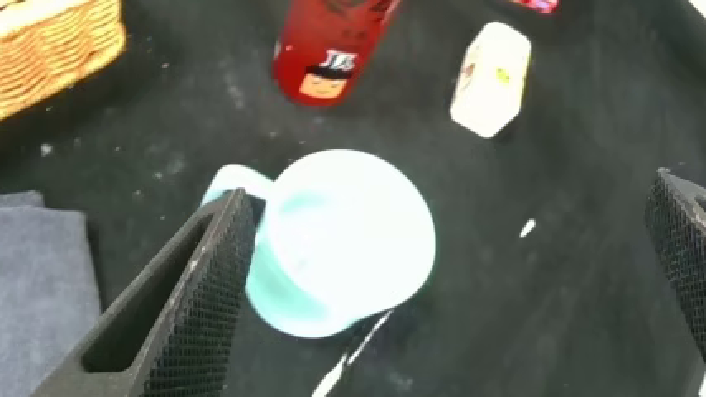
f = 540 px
(1) I want to know how far point column 429, row 346 is from the mug at column 338, row 243. Report lengths in mm.
Solution: 133 mm.
(2) i need the depth for the mug at column 338, row 243
Report lengths in mm.
Solution: 240 mm.
(3) Need depth of point column 485, row 328 from the camera. Report lengths in mm.
Solution: 356 mm.
(4) Checking: how far is point column 429, row 346 from my camera right now? Report lengths in mm.
Solution: 336 mm.
(5) Say whether point column 619, row 96 sits closer to the lens than point column 217, row 164 does.
Solution: Nope.
(6) Estimate depth: point column 58, row 210. Report lengths in mm.
Solution: 275 mm.
(7) I want to know how far point column 305, row 128 is from the camera. Report lengths in mm.
Solution: 370 mm.
